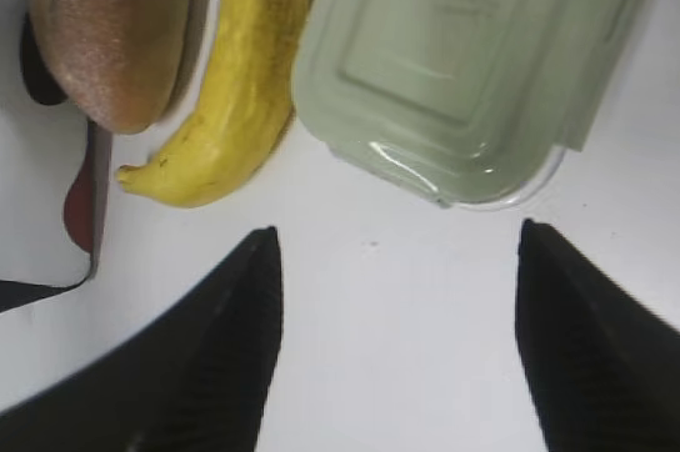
Prompt: In your own frame, how far and which ways do you need to move to touch the bread? Roughly is fine. Answer in a sentence.
Response: Relative to the gripper's fingertips, the bread is positioned 12 centimeters left, 1 centimeter up and 17 centimeters forward.

Prompt: how much to move the arm left or right and up or down so it lines up with the lunch box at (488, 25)
Roughly is fine. Answer in a sentence.
Response: Aiming the tool tip at the lunch box without moving forward requires 3 centimeters right and 3 centimeters up.

Prompt: From the camera, how far is the lunch box? Roughly is fine. Answer in a sentence.
Response: The image puts the lunch box at a depth of 19 centimeters.

Prompt: What left-right and up-down translation of the end effector aligns it with the banana, leaving depth alone? Roughly is fine. Answer in a sentence.
Response: For the TCP to aim directly at the banana, the required in-plane correction is 6 centimeters left and 0 centimeters up.

Prompt: Ignoring left-right and up-down, how far ahead of the fingers along the approach axis is the banana? Roughly is fine. Answer in a sentence.
Response: The forward offset of the banana from the gripper's fingertips along the gripper's axis is 15 centimeters.

